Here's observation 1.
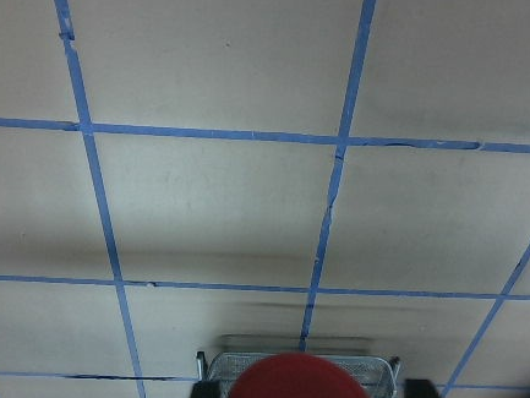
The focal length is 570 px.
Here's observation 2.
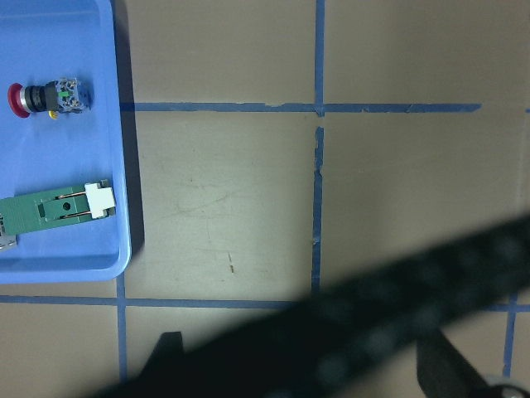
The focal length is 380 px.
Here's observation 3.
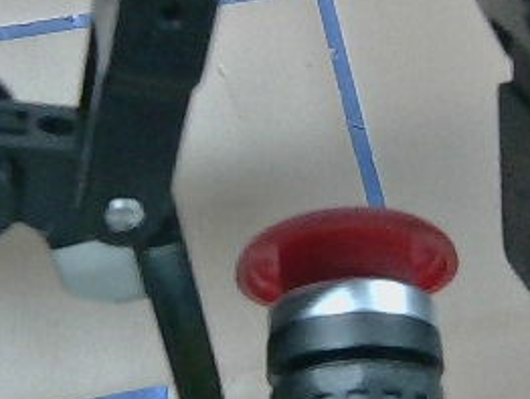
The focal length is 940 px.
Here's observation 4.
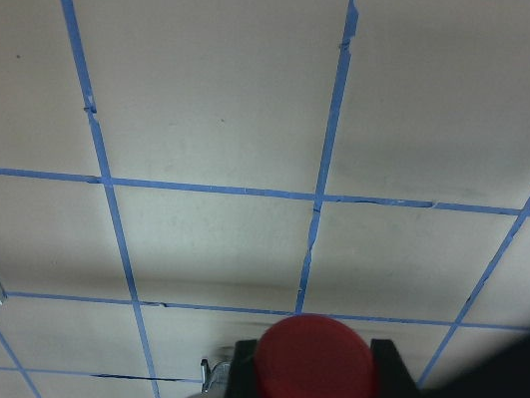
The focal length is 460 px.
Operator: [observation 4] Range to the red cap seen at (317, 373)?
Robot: Looking through the camera, the red cap seen at (317, 373) is about 4.9 inches away.
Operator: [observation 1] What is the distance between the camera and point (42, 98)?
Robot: Measured from the camera, point (42, 98) is 19.8 inches away.
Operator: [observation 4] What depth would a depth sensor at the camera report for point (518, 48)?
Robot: Point (518, 48) lies at roughly 15.5 inches from the camera.
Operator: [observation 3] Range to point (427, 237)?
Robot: In camera coordinates, point (427, 237) has a depth of 6.9 inches.
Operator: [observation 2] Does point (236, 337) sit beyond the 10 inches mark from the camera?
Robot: yes
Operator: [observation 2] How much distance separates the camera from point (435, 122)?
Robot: The camera is separated from point (435, 122) by 17.4 inches.
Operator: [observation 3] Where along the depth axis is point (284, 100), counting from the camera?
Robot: The estimated depth of point (284, 100) from the camera is 22.5 inches.
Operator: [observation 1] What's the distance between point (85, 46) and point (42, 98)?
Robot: A straight line from point (85, 46) to point (42, 98) would be 2.8 inches long.
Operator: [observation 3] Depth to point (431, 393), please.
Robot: In camera coordinates, point (431, 393) has a depth of 6.2 inches.
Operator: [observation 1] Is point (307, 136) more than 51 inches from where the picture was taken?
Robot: no
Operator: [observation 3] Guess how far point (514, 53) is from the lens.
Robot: Point (514, 53) is at a depth of 6.0 inches.
